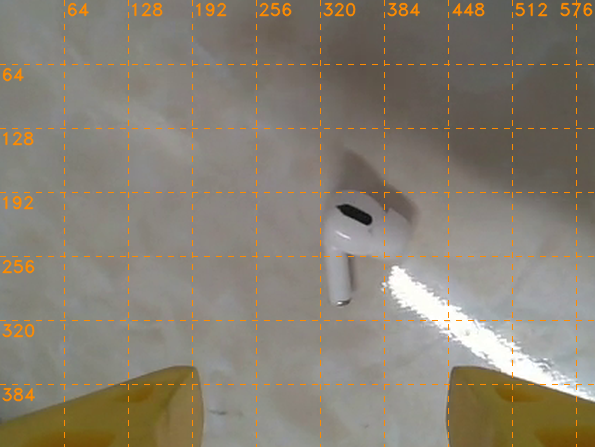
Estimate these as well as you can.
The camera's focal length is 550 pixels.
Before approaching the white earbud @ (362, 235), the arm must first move 0.010 meters to the right and 0.002 meters up.
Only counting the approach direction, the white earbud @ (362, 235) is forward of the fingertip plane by 0.049 meters.
